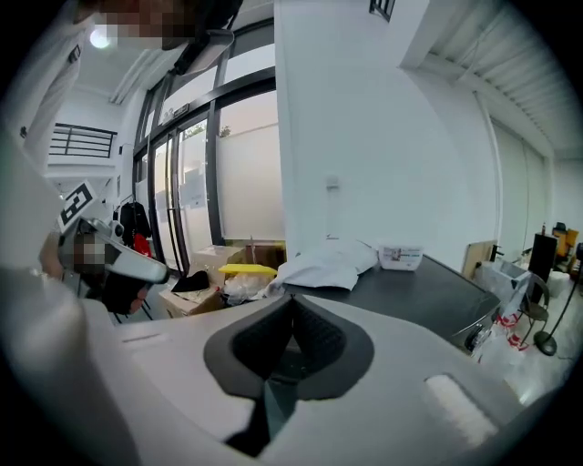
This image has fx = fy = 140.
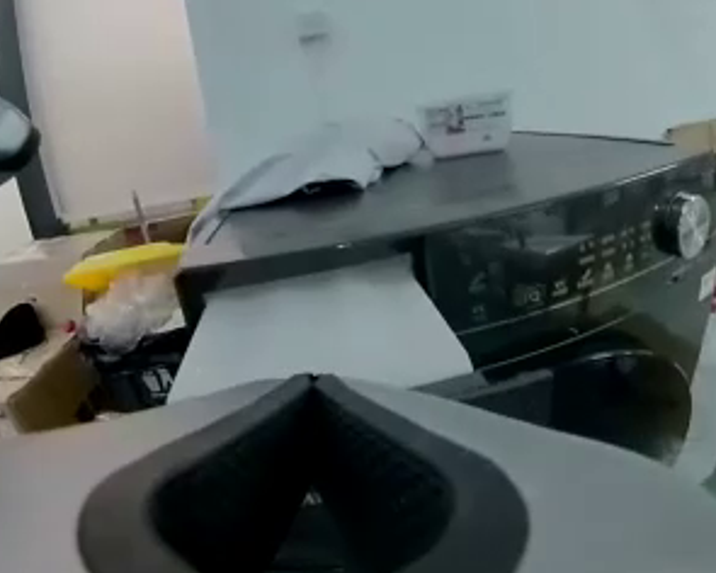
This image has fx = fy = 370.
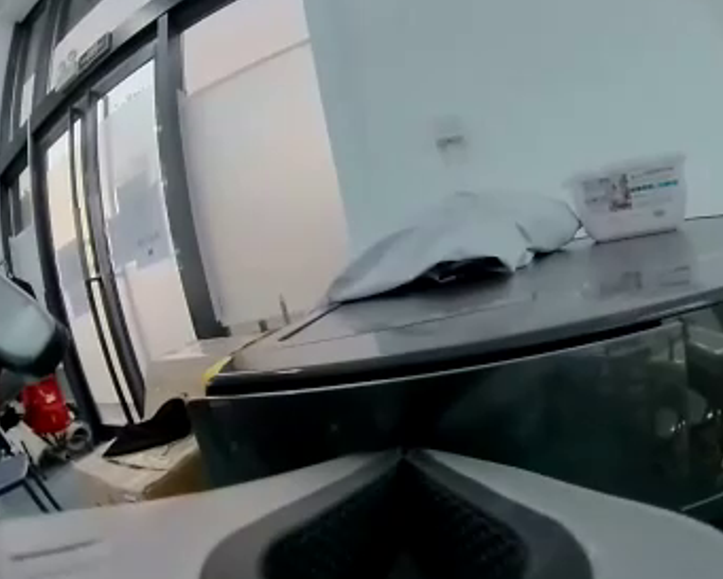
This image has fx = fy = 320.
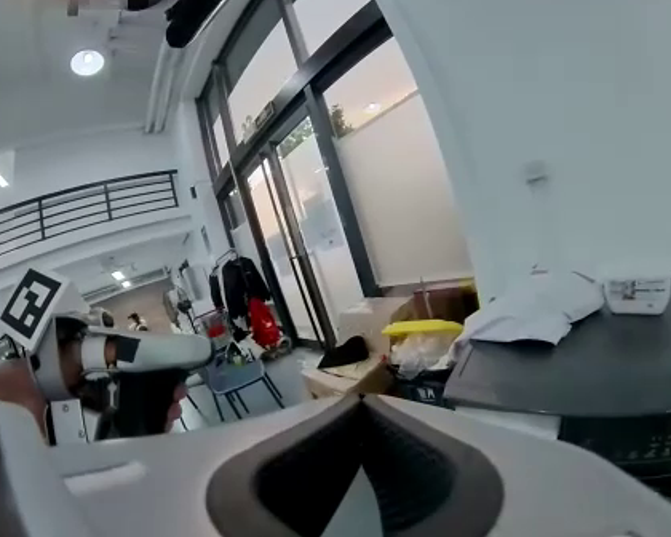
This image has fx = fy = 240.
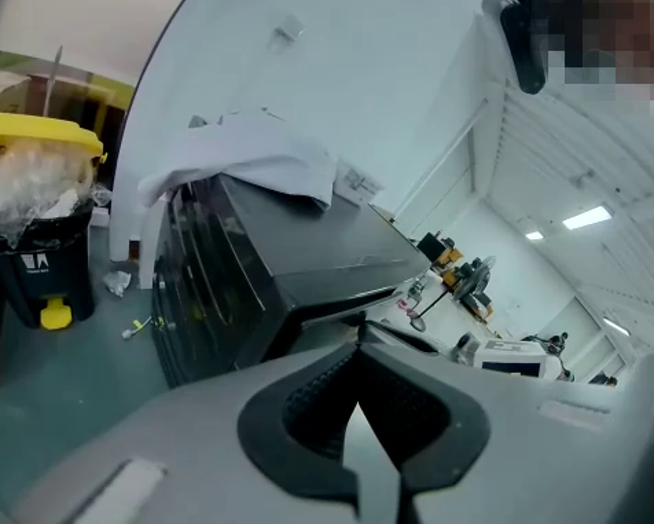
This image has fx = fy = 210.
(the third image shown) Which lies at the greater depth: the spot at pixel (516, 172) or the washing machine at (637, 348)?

Probably the spot at pixel (516, 172).

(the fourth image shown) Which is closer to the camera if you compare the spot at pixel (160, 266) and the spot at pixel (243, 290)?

Closer: the spot at pixel (243, 290)

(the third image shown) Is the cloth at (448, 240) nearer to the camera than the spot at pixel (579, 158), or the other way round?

Closer: the cloth at (448, 240)

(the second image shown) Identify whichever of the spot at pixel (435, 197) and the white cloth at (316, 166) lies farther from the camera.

The white cloth at (316, 166) is more distant.

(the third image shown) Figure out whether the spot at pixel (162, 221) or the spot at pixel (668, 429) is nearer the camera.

The spot at pixel (668, 429).

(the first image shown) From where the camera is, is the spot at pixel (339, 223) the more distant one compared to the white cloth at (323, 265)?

yes

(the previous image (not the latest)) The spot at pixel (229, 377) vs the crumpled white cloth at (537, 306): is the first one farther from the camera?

yes

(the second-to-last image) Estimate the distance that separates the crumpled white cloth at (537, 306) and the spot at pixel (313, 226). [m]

Best guess: 2.00 m.

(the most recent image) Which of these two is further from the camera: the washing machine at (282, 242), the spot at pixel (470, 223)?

The more distant is the spot at pixel (470, 223).

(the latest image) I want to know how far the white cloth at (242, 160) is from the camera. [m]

Somewhere near 0.24 m.

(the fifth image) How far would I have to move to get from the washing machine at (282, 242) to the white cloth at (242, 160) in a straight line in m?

roughly 0.13 m

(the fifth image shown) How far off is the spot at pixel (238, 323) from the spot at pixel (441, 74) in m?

Just about 1.79 m.

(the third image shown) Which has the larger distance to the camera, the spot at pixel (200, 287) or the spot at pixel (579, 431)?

the spot at pixel (200, 287)

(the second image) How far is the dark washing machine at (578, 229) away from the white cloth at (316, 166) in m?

Roughly 0.29 m in a straight line.

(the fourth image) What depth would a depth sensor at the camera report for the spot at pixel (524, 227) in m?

Around 0.84 m.

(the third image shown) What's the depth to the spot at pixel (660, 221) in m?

Roughly 0.28 m.

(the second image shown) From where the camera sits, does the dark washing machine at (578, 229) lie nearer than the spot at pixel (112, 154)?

yes

